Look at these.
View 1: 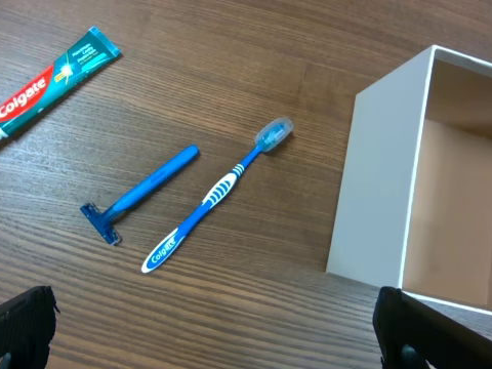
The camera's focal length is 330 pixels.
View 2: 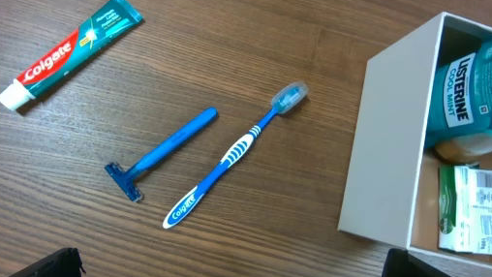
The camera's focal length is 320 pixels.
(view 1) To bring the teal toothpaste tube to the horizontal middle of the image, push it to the right.
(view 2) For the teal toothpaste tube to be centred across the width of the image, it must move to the right.
